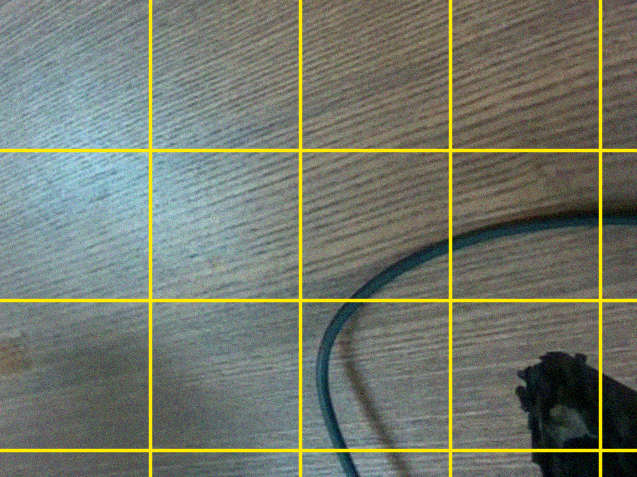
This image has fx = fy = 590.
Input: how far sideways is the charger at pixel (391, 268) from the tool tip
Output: 4.4 centimetres right
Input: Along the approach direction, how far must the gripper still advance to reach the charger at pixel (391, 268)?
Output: 8.5 centimetres
